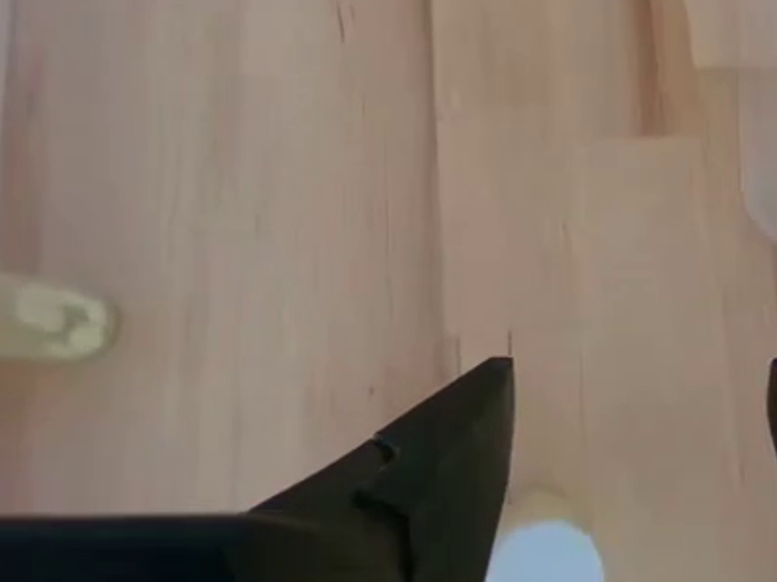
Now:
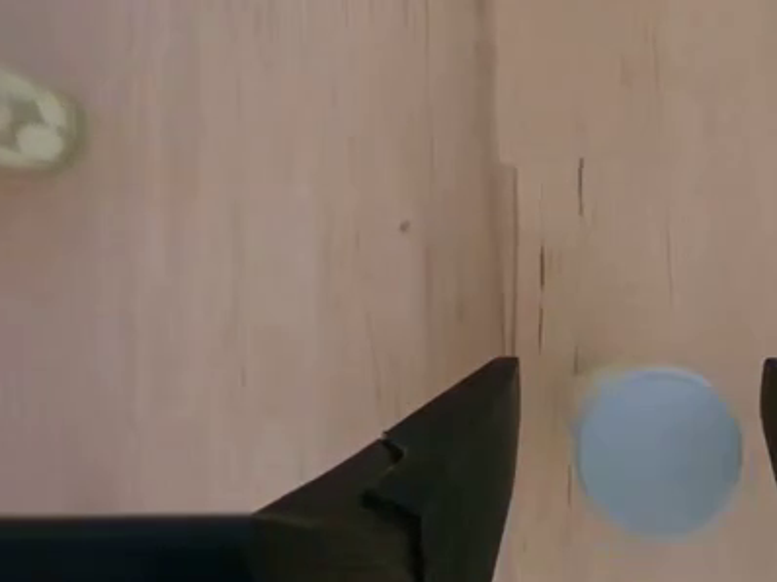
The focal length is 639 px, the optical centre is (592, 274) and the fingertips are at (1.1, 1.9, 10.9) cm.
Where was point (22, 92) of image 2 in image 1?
[75, 302]
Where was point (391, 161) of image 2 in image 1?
[360, 337]
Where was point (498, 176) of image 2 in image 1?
[445, 346]
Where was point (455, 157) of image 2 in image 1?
[411, 331]
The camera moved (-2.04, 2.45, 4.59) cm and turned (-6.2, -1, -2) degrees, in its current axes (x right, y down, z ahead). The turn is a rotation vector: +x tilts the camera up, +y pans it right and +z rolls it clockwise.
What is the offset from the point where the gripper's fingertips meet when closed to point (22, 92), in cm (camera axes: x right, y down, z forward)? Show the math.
Match in image 1: (75, 302)
Lens distortion: small
Without the rotation = (75, 302) rotated by (6.2, 1, 2) degrees = (92, 215)
Disparity in y = 215 - 92 = 123 px
Pixels from centre = 215 - 274 = -59 px
Depth = (focal length · move down - pixels from centre · move ahead) / disparity = (639 · 2.45 - (-59) · 4.59) / 123 = (1565.55 - (-270.81)) / 123 = 1836.36 / 123 = 14.9 cm
Right of the camera ≈ -13.5 cm
Down from the camera ≈ -4.3 cm
From the fingertips = (right, down, depth) - fingertips = (-13.5, -4.3, 14.9) - (1.1, 1.9, 10.9) = (-14.6, -6.2, 4.0) cm
Would closing now pinch that exact spot? no
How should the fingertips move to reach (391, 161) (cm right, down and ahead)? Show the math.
Match in image 1: (360, 337)
Lens distortion: small
Without the rotation = (360, 337) rotated by (6.2, 1, 2) degrees = (373, 260)
Disparity in y = 260 - 161 = 99 px
Pixels from centre = 260 - 274 = -14 px
Depth = (focal length · move down - pixels from centre · move ahead) / disparity = (639 · 2.45 - (-14) · 4.59) / 99 = (1565.55 - (-64.26)) / 99 = 1629.81 / 99 = 16.5 cm
Right of the camera = (x - centre x) · depth / focal length = (391 - 592) · 16.5 / 639 = -5.2 cm
Down from the camera = (y - centre y) · depth / focal length = (161 - 274) · 16.5 / 639 = -2.9 cm
From the fingertips = (right, down, depth) - fingertips = (-5.2, -2.9, 16.5) - (1.1, 1.9, 10.9) = (-6.3, -4.8, 5.6) cm
Would closing now pinch that exact spot? no
